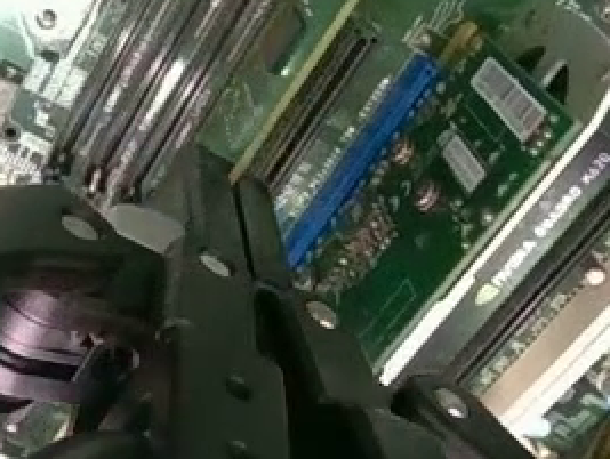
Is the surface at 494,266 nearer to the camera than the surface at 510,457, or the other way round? the surface at 510,457
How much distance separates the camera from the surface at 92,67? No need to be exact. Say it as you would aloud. twenty-two centimetres
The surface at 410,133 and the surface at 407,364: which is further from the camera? the surface at 410,133
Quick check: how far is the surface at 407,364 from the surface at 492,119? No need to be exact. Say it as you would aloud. five centimetres
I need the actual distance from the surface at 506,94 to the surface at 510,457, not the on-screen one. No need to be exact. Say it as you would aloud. nine centimetres
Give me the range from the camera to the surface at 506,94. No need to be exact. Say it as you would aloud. nineteen centimetres
